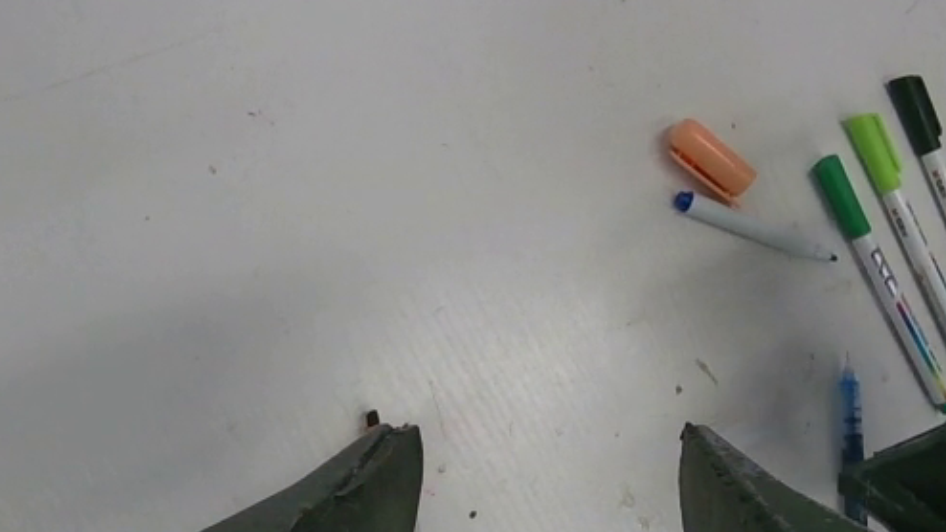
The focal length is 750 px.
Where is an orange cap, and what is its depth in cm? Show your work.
Location: (696, 150)
Edge pixels: (672, 129), (743, 190)
Size in the image = √((743 - 672)² + (190 - 129)²) = 94 px
Actual size ≈ 4.1 cm
Distance = focal length · actual size / size in the image = 750 · 4.1 / 94 = 32.7 cm
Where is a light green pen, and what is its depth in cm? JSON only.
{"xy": [866, 131], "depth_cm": 36.5}
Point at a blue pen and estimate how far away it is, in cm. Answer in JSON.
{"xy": [849, 389], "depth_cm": 35.6}
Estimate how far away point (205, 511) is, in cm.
27.5
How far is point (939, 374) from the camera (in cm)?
36.5
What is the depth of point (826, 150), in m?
0.368
